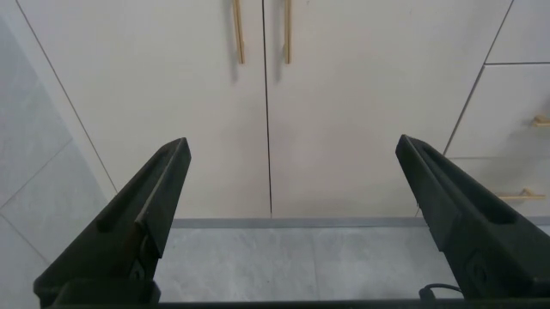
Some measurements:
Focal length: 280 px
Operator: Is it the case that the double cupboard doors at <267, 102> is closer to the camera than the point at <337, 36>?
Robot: no
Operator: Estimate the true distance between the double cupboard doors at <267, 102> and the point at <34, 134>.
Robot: ~40.7cm
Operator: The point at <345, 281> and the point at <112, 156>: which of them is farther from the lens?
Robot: The point at <345, 281>, by depth.
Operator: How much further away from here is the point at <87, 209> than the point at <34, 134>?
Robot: Around 13.5cm, I think.
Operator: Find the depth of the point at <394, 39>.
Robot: Looks like 44.6cm.
